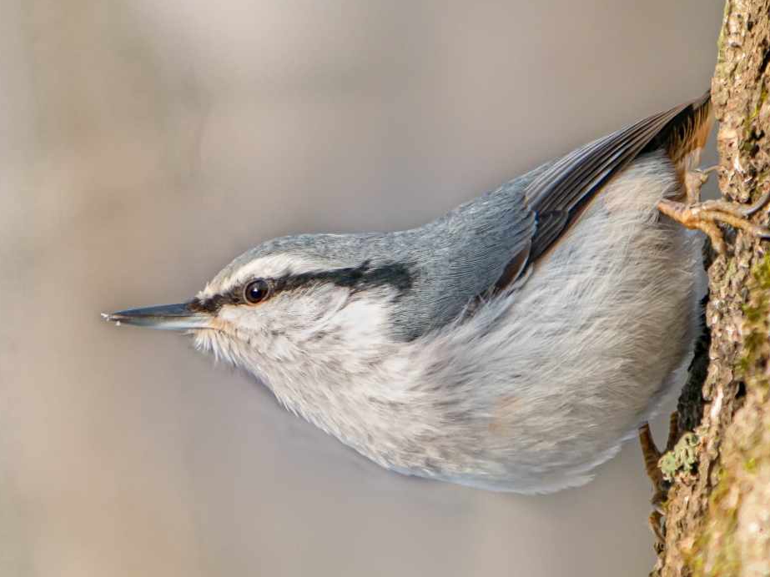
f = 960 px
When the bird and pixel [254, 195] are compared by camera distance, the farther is pixel [254, 195].
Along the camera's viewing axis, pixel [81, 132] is 8 in out.
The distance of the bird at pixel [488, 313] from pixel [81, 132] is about 4 in.
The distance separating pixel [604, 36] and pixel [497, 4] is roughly 1 in.
